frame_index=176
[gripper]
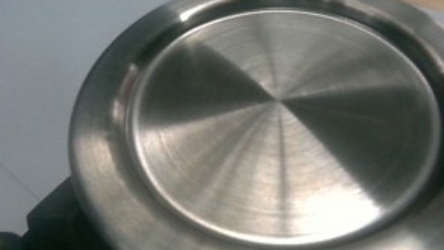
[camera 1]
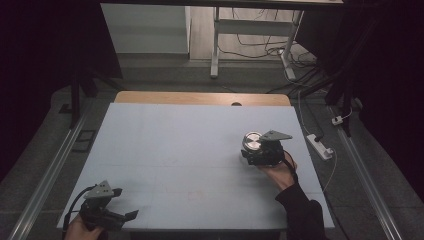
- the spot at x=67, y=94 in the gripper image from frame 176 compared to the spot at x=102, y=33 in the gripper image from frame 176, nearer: spot at x=67, y=94 in the gripper image from frame 176
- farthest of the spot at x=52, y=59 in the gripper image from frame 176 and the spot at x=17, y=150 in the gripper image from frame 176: spot at x=52, y=59 in the gripper image from frame 176
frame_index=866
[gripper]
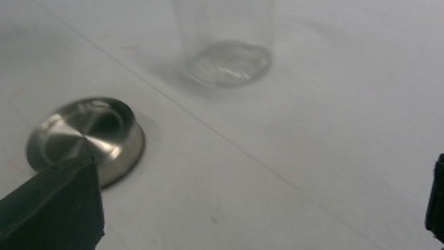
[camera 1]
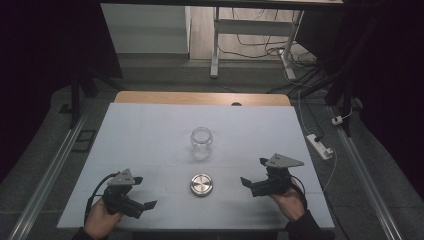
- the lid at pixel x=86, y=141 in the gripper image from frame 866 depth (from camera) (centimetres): 22
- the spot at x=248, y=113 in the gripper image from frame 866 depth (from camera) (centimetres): 24
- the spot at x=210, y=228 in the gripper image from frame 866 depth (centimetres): 18
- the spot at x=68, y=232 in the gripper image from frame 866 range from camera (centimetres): 7
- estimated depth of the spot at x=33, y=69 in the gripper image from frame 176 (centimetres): 24
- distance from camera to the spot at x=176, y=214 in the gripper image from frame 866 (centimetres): 19
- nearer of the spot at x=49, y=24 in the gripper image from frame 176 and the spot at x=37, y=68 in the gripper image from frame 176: spot at x=37, y=68 in the gripper image from frame 176
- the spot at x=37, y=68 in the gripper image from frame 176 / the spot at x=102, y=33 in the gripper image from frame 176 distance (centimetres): 6
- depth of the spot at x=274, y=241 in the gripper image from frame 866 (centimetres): 17
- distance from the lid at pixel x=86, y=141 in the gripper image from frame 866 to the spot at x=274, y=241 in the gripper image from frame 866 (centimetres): 14
